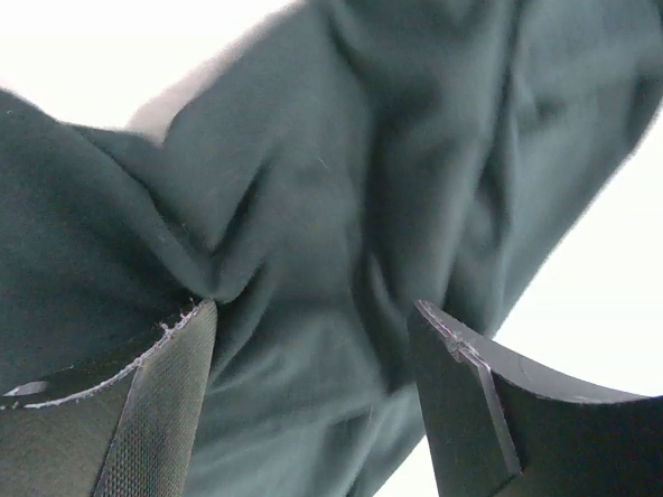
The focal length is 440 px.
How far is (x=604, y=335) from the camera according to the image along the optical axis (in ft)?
1.245

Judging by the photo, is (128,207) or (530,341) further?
(530,341)

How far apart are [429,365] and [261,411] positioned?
71 millimetres

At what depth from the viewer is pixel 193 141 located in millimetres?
123

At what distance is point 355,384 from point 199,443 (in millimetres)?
66

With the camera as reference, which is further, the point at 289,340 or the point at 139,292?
the point at 289,340

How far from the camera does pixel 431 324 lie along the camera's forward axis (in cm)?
12.0

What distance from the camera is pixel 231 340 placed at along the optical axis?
0.473 ft

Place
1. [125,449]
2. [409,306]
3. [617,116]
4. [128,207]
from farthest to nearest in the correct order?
[617,116] > [409,306] > [128,207] > [125,449]

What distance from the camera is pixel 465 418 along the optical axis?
94 millimetres

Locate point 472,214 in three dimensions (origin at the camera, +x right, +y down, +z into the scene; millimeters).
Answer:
(65, -16, 204)

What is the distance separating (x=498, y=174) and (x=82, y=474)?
0.637 feet

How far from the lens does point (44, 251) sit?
0.112 meters

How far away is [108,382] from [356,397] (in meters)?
0.126

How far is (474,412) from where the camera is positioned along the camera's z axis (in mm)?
89

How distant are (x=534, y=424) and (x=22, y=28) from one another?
0.445ft

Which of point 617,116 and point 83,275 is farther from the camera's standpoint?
point 617,116

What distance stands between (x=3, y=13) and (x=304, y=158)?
0.086 m

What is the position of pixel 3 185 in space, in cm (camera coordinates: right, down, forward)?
(-8.0, -1.5, 10.4)

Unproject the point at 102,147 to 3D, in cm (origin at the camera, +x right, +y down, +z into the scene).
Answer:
(-6.0, -2.7, 11.5)

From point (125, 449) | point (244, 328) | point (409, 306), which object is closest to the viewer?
point (125, 449)

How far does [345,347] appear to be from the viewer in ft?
0.581

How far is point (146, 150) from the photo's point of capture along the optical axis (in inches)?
4.64
